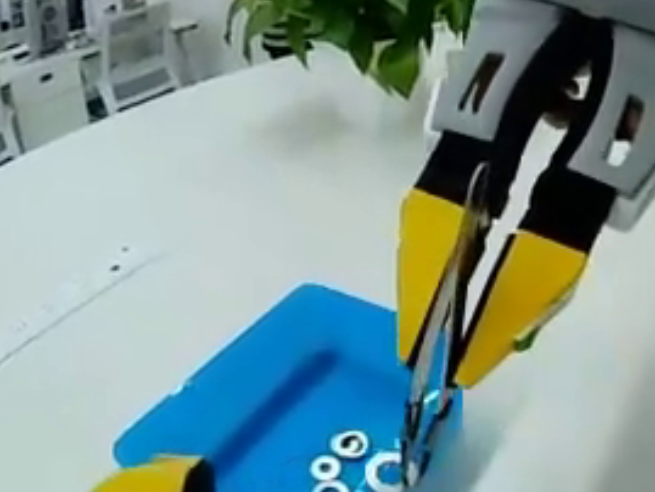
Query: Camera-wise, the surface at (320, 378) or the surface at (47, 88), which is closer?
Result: The surface at (320, 378)
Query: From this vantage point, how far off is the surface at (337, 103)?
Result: 34.5in
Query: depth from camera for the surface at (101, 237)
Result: 21.3in
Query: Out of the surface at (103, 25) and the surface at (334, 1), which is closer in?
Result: The surface at (334, 1)
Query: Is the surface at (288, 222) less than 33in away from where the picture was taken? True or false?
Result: True
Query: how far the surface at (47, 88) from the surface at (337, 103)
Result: 79.6in
